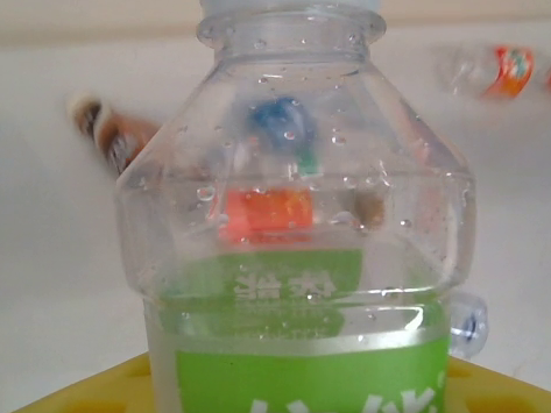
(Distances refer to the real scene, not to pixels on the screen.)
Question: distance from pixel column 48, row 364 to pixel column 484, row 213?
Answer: They're about 42.0 centimetres apart.

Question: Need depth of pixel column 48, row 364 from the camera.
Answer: 35.4 centimetres from the camera.

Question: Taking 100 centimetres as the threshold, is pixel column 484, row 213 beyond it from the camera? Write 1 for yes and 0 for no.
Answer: 0

